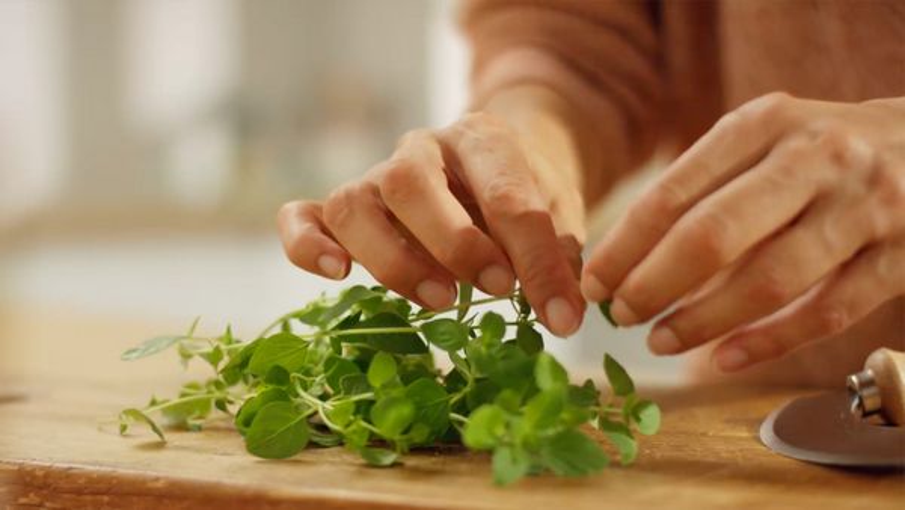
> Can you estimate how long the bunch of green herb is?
I'd say 14.9 cm.
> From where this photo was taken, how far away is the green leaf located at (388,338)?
It's 53.7 cm away.
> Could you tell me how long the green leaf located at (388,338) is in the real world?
I make the green leaf located at (388,338) about 2.4 cm.
